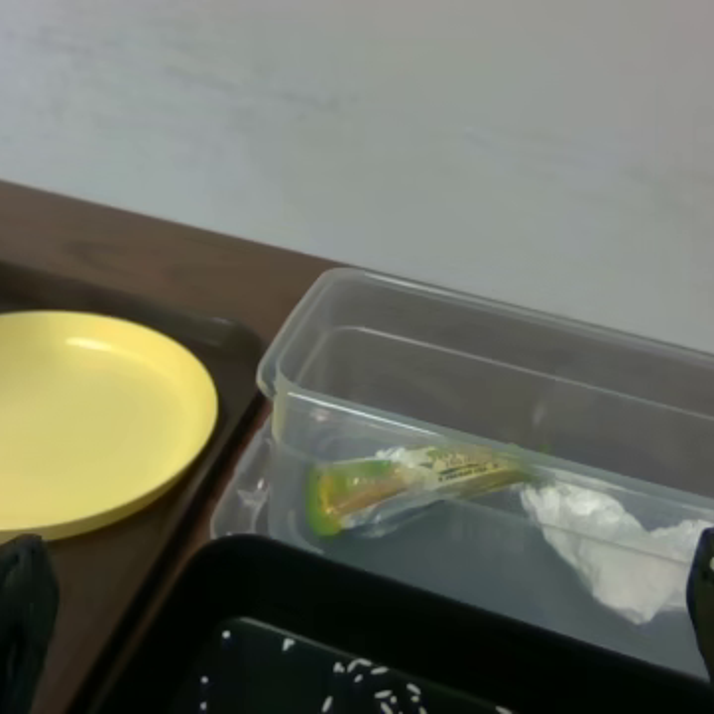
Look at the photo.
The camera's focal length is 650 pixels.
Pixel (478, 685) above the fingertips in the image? no
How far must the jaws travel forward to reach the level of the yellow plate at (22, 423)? 226 mm
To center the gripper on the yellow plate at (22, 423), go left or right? left
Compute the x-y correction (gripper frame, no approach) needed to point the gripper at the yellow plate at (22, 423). left: 183 mm, down: 106 mm
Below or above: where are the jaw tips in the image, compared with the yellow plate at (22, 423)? below
